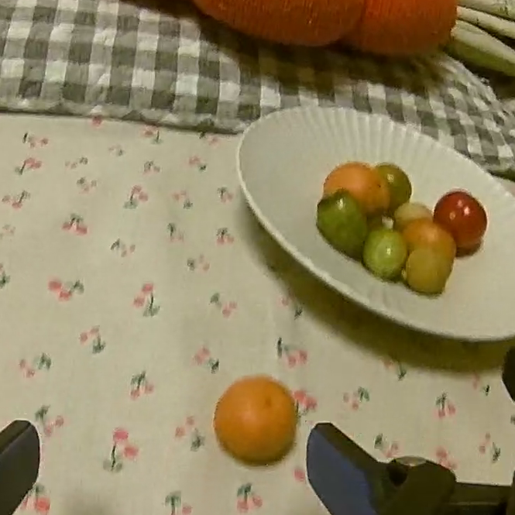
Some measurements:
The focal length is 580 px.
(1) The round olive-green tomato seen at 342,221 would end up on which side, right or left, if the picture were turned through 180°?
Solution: Left
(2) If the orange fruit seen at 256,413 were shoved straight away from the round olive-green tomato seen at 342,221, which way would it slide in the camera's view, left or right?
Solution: Left
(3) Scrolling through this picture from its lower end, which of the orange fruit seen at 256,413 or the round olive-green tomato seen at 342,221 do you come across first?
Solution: The orange fruit
